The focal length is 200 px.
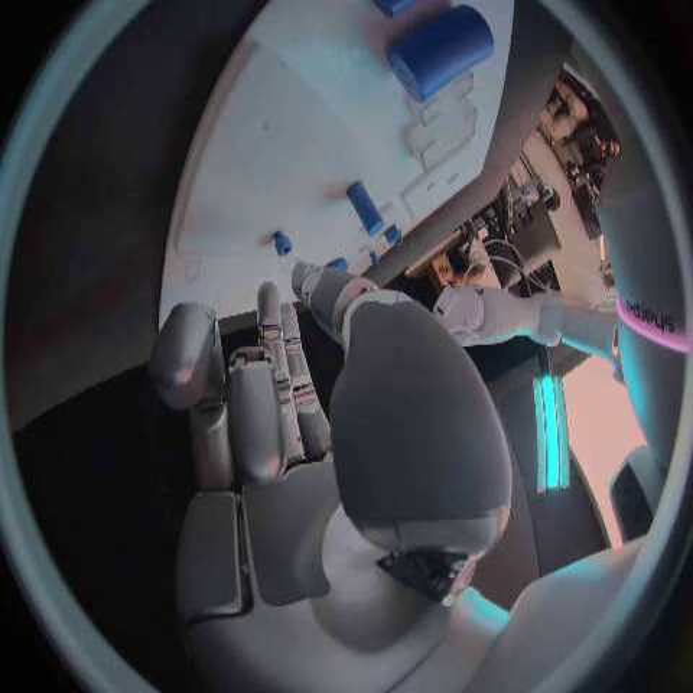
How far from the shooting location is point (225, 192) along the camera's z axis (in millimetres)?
96

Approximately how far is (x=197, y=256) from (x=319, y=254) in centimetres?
15.8

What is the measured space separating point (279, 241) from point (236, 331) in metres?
0.229

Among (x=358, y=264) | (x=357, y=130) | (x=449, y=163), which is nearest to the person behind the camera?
(x=357, y=130)

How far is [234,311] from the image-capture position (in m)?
0.236

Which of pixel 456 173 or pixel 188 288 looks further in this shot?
pixel 456 173

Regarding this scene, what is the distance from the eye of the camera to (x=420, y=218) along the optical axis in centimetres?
33.5

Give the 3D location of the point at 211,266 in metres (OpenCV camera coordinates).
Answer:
(-0.112, -0.055, 0.142)

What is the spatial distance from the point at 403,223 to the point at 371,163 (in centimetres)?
17.3

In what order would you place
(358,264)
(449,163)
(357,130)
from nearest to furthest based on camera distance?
(357,130) → (449,163) → (358,264)

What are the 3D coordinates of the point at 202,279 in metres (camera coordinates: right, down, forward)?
(-0.125, -0.048, 0.146)

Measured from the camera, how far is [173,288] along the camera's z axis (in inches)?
4.97

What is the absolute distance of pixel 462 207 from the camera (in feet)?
1.343

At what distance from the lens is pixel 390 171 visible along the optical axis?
16.5 centimetres

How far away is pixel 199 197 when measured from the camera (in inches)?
3.36

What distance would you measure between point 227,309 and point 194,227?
0.436ft

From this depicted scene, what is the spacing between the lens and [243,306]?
0.242 metres

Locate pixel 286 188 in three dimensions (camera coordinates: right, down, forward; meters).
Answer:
(-0.041, -0.095, 0.125)

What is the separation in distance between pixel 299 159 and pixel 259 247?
7.9 cm

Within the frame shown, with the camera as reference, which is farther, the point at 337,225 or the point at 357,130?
the point at 337,225

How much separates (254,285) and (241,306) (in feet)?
0.130

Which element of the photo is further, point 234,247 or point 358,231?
point 358,231

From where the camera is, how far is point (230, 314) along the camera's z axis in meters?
0.235
